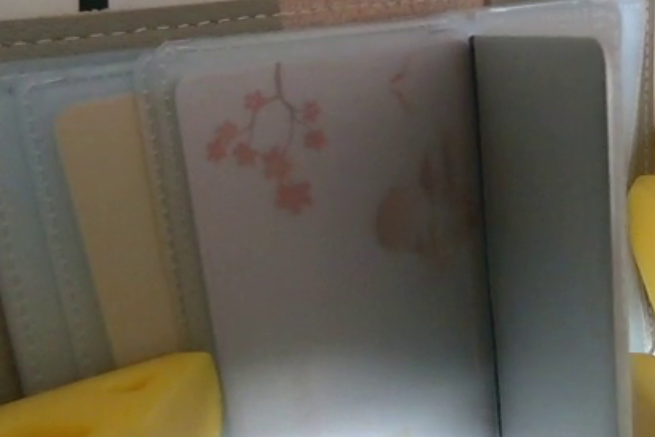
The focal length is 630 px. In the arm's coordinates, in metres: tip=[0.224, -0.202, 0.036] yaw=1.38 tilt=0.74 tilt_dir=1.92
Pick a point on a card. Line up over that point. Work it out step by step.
Card: at (332, 160)
Where the gripper would land: (347, 344)
Gap right in the image ≈ -0.003 m
Gap up in the image ≈ 0.032 m
Image right, in the arm's axes = (cos(yaw), sin(yaw)) = (cos(1.38), sin(1.38)) = (0.190, 0.982)
Image up, in the arm's axes = (-sin(yaw), cos(yaw)) = (-0.982, 0.190)
Move = gap right * image right + gap up * image up = -0.003 * (0.190, 0.982) + 0.032 * (-0.982, 0.190) = (-0.032, 0.003) m
Goal = tip + move = (0.224, -0.202) + (-0.032, 0.003) = (0.192, -0.199) m
Length of the move = sqrt((-0.032)^2 + 0.003^2) = 0.032 m
Lined up before the move (within 0.02 m)? 0.032 >= 0.02, so no
